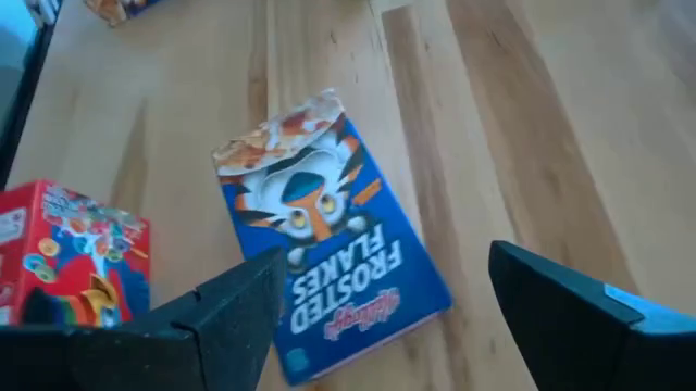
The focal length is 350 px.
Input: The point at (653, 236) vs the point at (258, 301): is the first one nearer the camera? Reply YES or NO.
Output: NO
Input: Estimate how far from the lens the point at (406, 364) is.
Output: around 16.4 centimeters
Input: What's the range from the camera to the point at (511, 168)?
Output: around 18.5 centimeters
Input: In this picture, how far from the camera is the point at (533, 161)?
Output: around 18.4 centimeters
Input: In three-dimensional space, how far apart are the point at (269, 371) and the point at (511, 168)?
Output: around 16.4 centimeters
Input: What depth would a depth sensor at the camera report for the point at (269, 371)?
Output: around 17.7 centimeters
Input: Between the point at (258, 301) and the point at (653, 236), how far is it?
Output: around 17.6 centimeters
